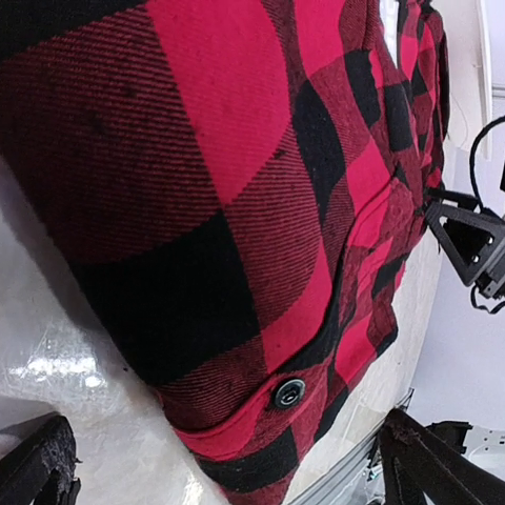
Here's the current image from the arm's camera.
- Were the two exactly the same model, which would appear bigger in this gripper's view, the flannel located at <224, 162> or the button located at <287, 395>?
= the flannel
- If someone viewed this photo upside down, would the flannel look higher than the button located at <287, 395> to them?
= no
